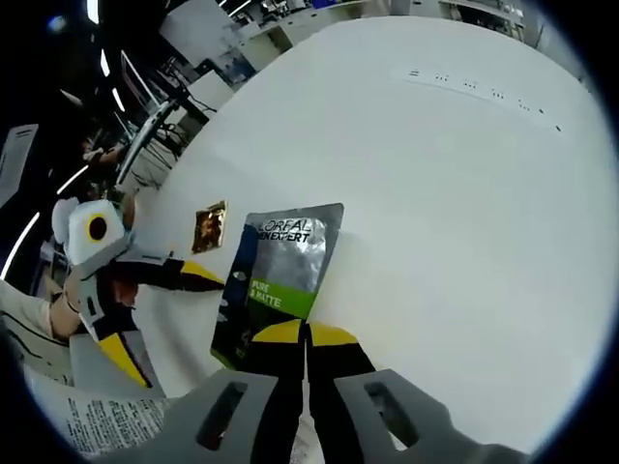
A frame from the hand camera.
7.7 cm: is point [366, 315] farther than that from the camera?
1) Yes 2) No
-> 1) Yes
Give me the depth of point [473, 156].
1) 26.8 cm 2) 12.7 cm 3) 56.7 cm
-> 2) 12.7 cm
Can you tell me whether point [184, 117] or point [195, 162] is closer to the camera?
1) point [184, 117] 2) point [195, 162]
-> 2) point [195, 162]
